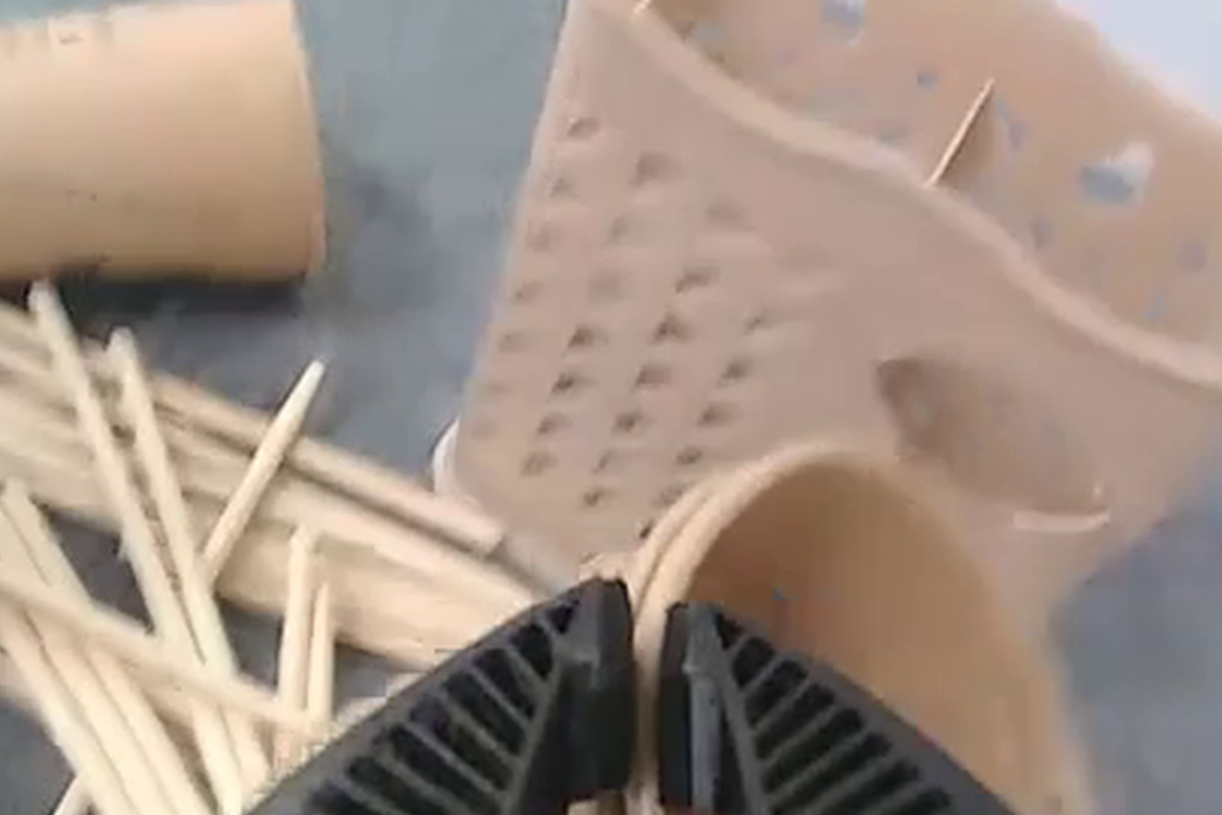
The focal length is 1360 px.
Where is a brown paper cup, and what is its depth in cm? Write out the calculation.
Pixel: (125, 140)
Endpoints: (86, 14), (112, 272)
Size in the image = sqrt((112 - 86)^2 + (272 - 14)^2) = 259 px
Physical size: about 6.0 cm
Distance = focal length * physical size / size in the image = 1360 * 6.0 / 259 = 31.5 cm
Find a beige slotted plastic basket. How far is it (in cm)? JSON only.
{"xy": [855, 194], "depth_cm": 22.8}
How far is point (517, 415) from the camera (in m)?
0.315
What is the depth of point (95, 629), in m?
0.278
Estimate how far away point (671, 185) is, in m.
0.246
